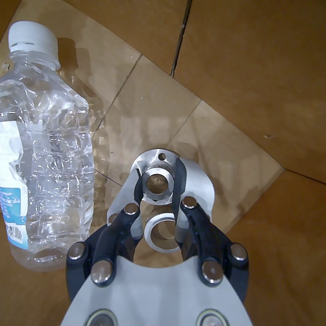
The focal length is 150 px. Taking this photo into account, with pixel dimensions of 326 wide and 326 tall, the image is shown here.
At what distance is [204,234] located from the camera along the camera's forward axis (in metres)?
0.07

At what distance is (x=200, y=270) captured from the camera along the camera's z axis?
0.06 meters

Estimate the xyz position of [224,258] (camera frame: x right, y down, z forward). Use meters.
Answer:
(0.029, 0.046, 0.070)

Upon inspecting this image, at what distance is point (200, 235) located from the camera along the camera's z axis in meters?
0.07

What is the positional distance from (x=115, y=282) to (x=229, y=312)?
45 mm

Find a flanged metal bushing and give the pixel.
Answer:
(156, 158)

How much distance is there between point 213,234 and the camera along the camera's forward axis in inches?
2.88

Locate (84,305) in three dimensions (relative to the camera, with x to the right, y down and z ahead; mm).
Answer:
(-30, 54, 54)

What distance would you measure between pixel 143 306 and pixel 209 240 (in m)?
0.04

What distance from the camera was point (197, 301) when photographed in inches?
2.22

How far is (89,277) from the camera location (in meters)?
0.06

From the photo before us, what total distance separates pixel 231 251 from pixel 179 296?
0.098 ft

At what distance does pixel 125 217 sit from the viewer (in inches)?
3.31

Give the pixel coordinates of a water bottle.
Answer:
(42,149)

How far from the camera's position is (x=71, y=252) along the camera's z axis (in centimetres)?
6.8
